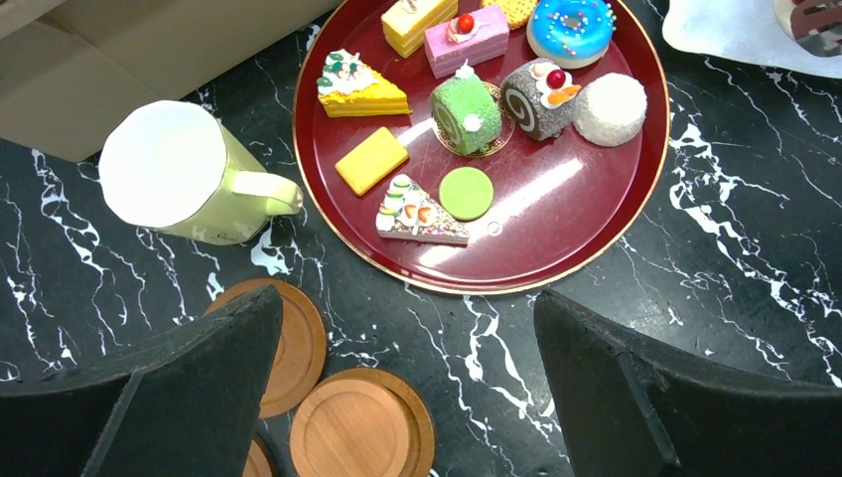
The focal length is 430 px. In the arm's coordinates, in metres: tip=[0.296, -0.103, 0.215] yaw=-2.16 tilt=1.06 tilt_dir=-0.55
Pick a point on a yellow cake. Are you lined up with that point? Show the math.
Yellow cake: at (357, 93)
Going straight down, the gripper lands at: (424, 310)
Offset right in the picture ~ -0.053 m
Offset up in the picture ~ 0.171 m
Picture right, in the arm's axes = (cos(yaw), sin(yaw)) = (cos(-2.16), sin(-2.16)) = (-0.556, -0.831)
Picture up, in the arm's axes = (-sin(yaw), cos(yaw)) = (0.831, -0.556)
Move = offset right * picture right + offset up * picture up = -0.053 * (-0.556, -0.831) + 0.171 * (0.831, -0.556) = (0.172, -0.051) m
New position = tip + move = (0.296, -0.103) + (0.172, -0.051) = (0.468, -0.154) m
Length of the move = sqrt(0.172**2 + (-0.051)**2) = 0.179 m
Lined up (within 0.02 m)? 0.179 >= 0.02, so no
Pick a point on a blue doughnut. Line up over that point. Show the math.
Blue doughnut: at (571, 24)
Going straight down, the gripper lands at: (424, 310)
Offset right in the picture ~ 0.120 m
Offset up in the picture ~ 0.228 m
Picture right, in the arm's axes = (cos(yaw), sin(yaw)) = (cos(-2.16), sin(-2.16)) = (-0.556, -0.831)
Picture up, in the arm's axes = (-sin(yaw), cos(yaw)) = (0.831, -0.556)
Move = offset right * picture right + offset up * picture up = 0.120 * (-0.556, -0.831) + 0.228 * (0.831, -0.556) = (0.123, -0.226) m
New position = tip + move = (0.296, -0.103) + (0.123, -0.226) = (0.419, -0.329) m
Length of the move = sqrt(0.123**2 + (-0.226)**2) = 0.257 m
Already lined up (within 0.02 m)? 0.257 >= 0.02, so no
